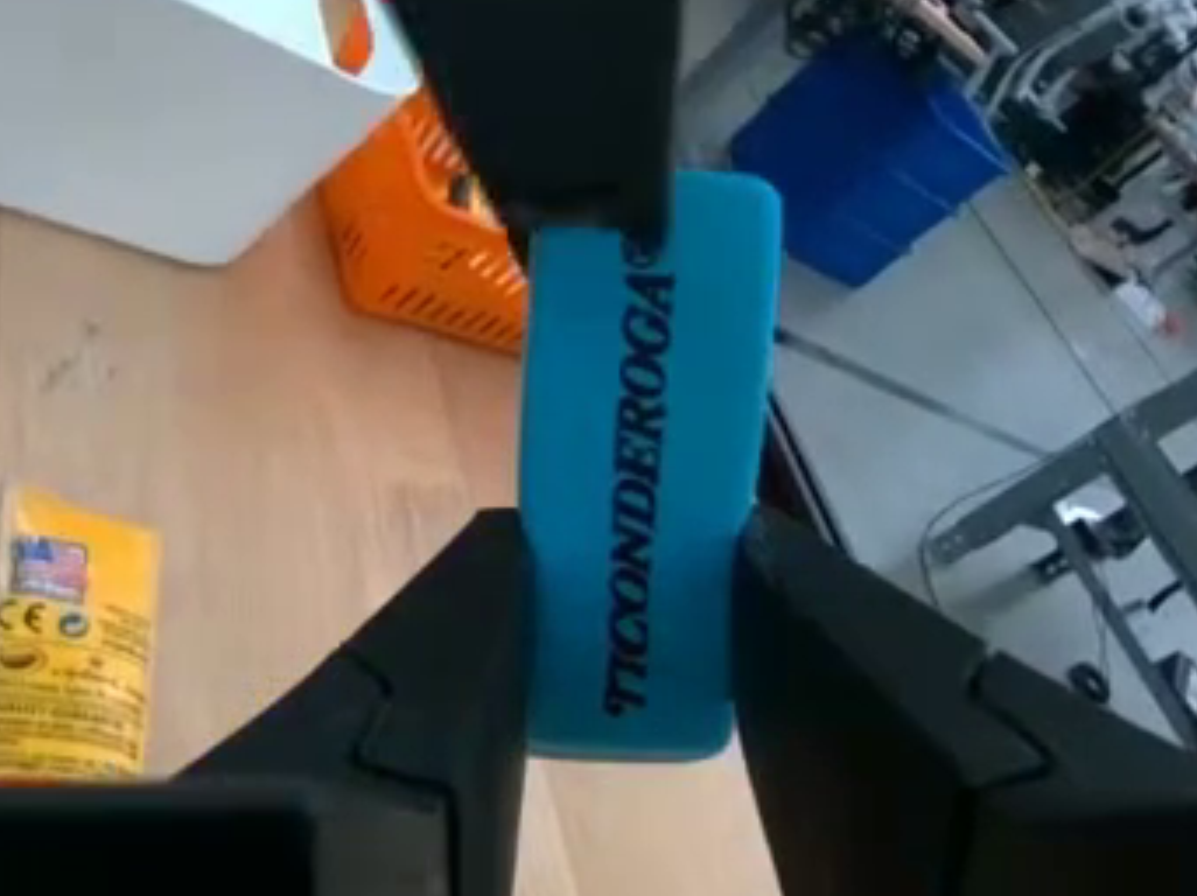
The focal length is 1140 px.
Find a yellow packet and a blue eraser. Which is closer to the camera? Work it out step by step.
Yellow packet: pixel (68, 568), depth ≈ 22.0 cm
Blue eraser: pixel (652, 320), depth ≈ 9.5 cm
Comparison: 9.5 < 22.0
Closer to the camera: blue eraser
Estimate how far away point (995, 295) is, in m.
4.675
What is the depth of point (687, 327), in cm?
9.5
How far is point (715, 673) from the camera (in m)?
0.098
